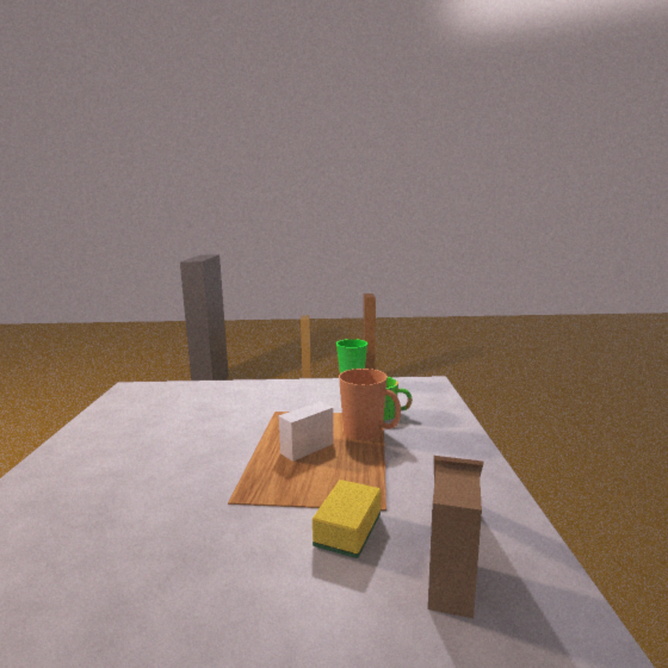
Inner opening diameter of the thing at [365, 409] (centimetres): 8.5 cm
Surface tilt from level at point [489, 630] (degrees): 0°
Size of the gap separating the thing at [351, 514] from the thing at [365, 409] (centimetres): 19.1 cm
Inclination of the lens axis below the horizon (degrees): 15°
